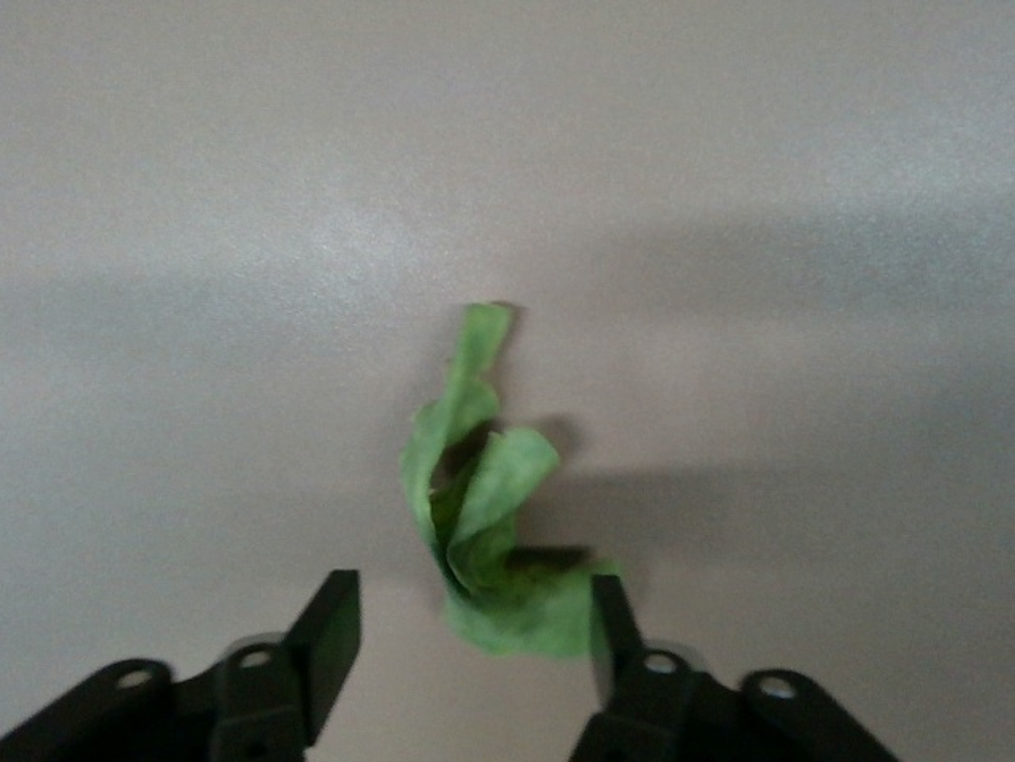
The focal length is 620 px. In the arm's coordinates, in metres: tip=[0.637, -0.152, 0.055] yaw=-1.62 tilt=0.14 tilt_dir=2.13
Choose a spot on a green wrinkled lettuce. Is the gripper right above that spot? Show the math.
Green wrinkled lettuce: pixel (484, 507)
Where the gripper would land: (495, 553)
Gap right in the image ≈ -0.002 m
Gap up in the image ≈ 0.019 m
Image right, in the arm's axes = (cos(yaw), sin(yaw)) = (cos(-1.62), sin(-1.62)) = (-0.049, -0.999)
Image up, in the arm's axes = (-sin(yaw), cos(yaw)) = (0.999, -0.049)
Move = gap right × image right + gap up × image up = -0.002 × (-0.049, -0.999) + 0.019 × (0.999, -0.049) = (0.019, 0.001) m
Target = tip + move = (0.637, -0.152) + (0.019, 0.001) = (0.656, -0.151) m
Length of the move = √(0.019² + 0.001²) = 0.019 m
Lined up (within 0.02 m)? 0.019 < 0.02, so yes
